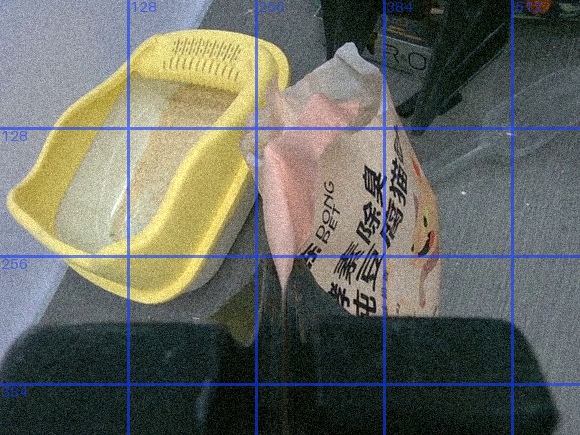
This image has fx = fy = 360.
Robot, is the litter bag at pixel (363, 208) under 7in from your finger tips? Yes.
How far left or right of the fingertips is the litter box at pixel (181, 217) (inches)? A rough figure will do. Left by 4in.
